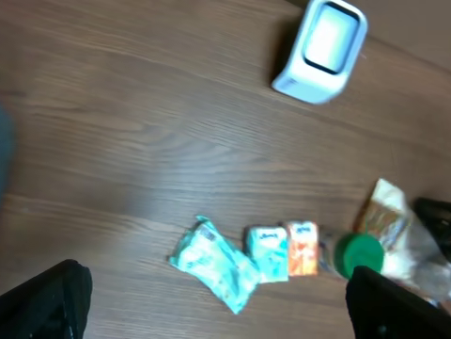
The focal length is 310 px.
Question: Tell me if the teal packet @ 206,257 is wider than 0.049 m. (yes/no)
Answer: yes

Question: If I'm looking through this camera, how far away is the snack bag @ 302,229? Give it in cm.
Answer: 44.4 cm

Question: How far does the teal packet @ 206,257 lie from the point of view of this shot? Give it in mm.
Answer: 406 mm

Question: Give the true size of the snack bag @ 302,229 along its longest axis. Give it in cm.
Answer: 7.8 cm

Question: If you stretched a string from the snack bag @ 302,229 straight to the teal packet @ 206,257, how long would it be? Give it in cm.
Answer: 14.6 cm

